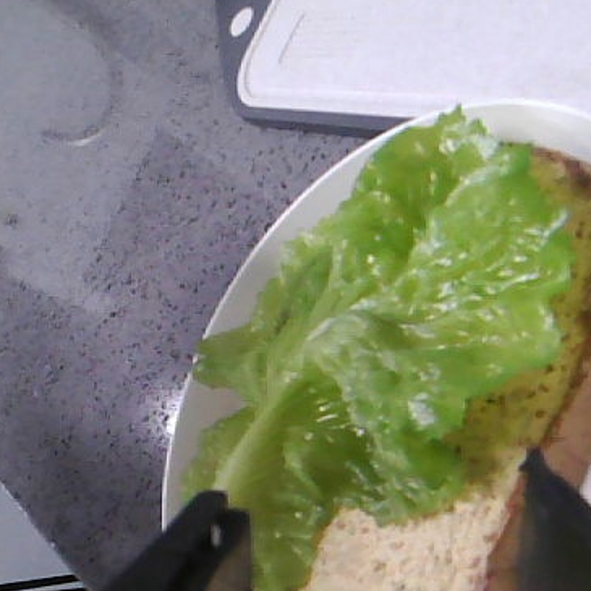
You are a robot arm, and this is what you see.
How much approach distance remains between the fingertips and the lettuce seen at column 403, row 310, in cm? The forward distance from the fingertips along the gripper's axis to the lettuce seen at column 403, row 310 is 9.1 cm.
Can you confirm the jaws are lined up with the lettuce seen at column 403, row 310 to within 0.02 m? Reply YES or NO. YES.
